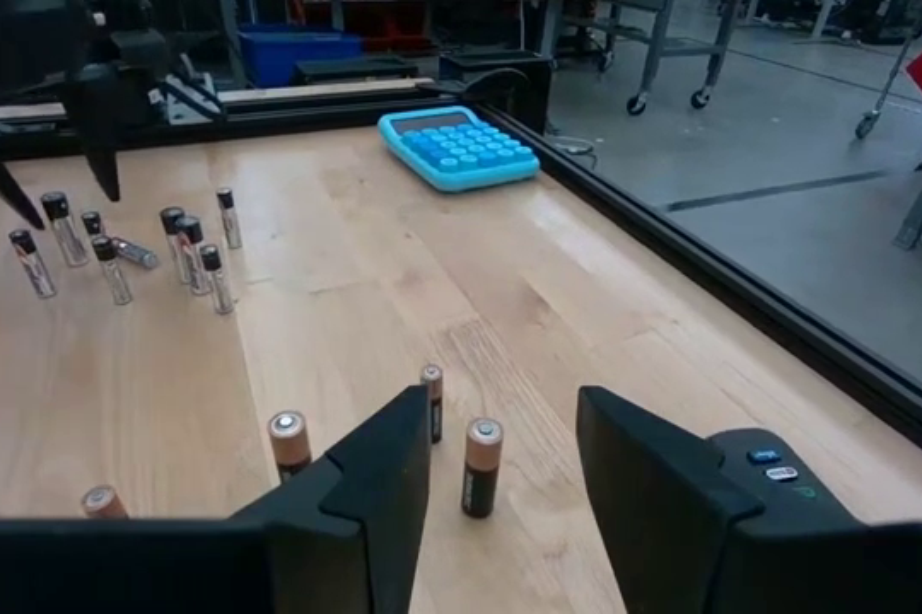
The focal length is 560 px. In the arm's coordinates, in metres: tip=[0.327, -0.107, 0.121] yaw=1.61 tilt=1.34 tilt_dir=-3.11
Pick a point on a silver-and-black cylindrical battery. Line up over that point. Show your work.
Silver-and-black cylindrical battery: pixel (21, 239)
Spot straight below the gripper: below the picture
Error right in the picture ≈ -0.263 m
Error up in the picture ≈ 0.209 m
Picture right, in the arm's axes = (cos(yaw), sin(yaw)) = (cos(1.61), sin(1.61)) = (-0.039, 0.999)
Picture up, in the arm's axes = (-sin(yaw), cos(yaw)) = (-0.999, -0.039)
Move = error right × picture right + error up × picture up = -0.263 × (-0.039, 0.999) + 0.209 × (-0.999, -0.039) = (-0.199, -0.271) m
Goal = tip + move = (0.327, -0.107) + (-0.199, -0.271) = (0.128, -0.378) m
Distance to move = √((-0.199)² + (-0.271)²) = 0.336 m
Lined up already (within 0.02 m)? 0.336 ≥ 0.02, so no
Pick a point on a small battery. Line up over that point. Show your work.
Small battery: pixel (287, 427)
Spot straight below the gripper: below the picture
Error right in the picture ≈ -0.071 m
Error up in the picture ≈ 0.066 m
Picture right, in the arm's axes = (cos(yaw), sin(yaw)) = (cos(1.61), sin(1.61)) = (-0.039, 0.999)
Picture up, in the arm's axes = (-sin(yaw), cos(yaw)) = (-0.999, -0.039)
Move = error right × picture right + error up × picture up = -0.071 × (-0.039, 0.999) + 0.066 × (-0.999, -0.039) = (-0.063, -0.074) m
Goal = tip + move = (0.327, -0.107) + (-0.063, -0.074) = (0.264, -0.181) m
Distance to move = √((-0.063)² + (-0.074)²) = 0.097 m
Lined up already (within 0.02 m)? 0.097 ≥ 0.02, so no
